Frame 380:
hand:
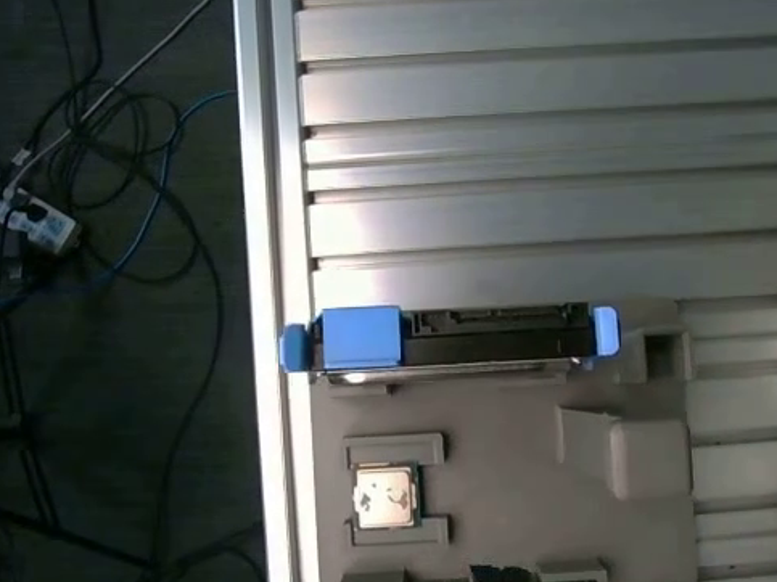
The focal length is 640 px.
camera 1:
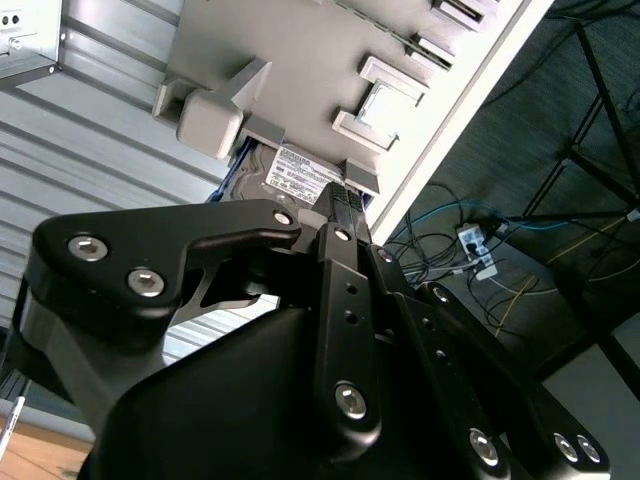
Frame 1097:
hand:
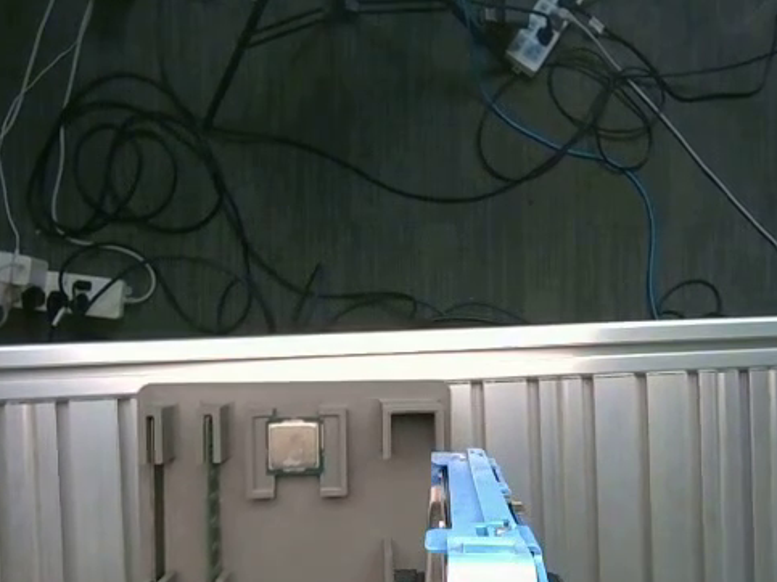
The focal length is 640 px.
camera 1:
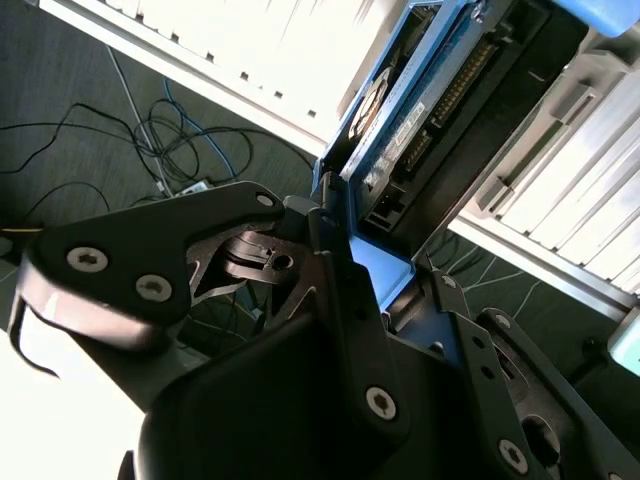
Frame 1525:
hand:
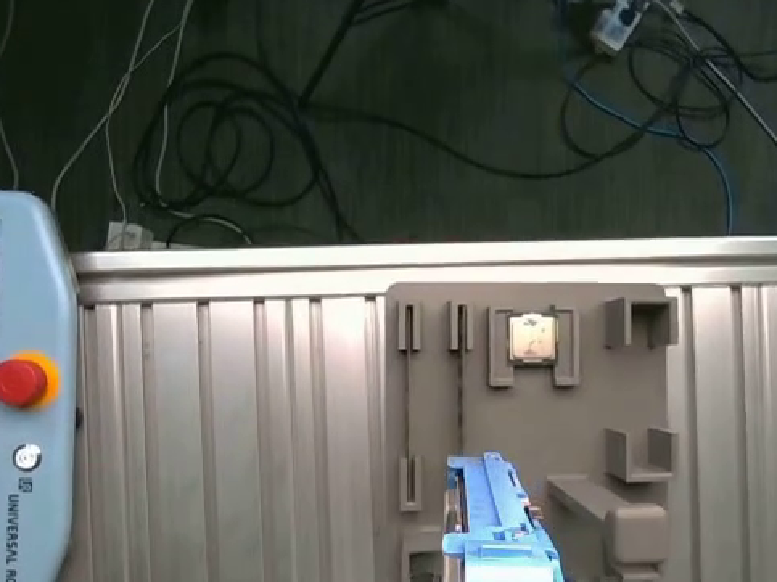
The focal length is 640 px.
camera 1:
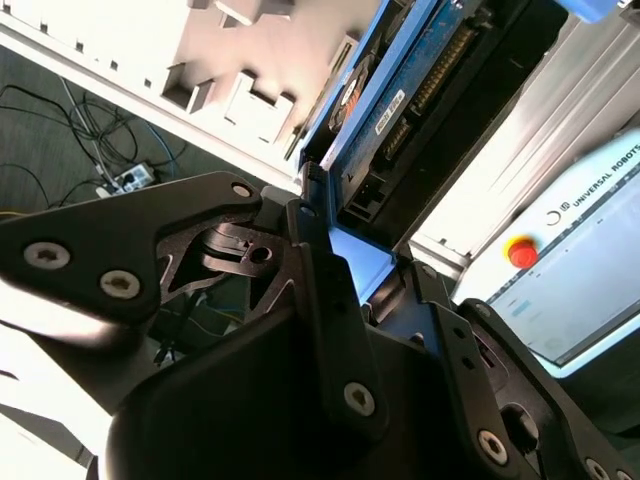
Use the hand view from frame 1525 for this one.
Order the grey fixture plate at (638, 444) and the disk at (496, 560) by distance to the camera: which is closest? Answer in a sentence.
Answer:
It looks like the disk is nearer.
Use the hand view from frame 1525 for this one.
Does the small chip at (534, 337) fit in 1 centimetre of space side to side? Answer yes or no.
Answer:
no
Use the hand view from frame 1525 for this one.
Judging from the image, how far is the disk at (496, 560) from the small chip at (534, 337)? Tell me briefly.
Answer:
34.3 centimetres or so.
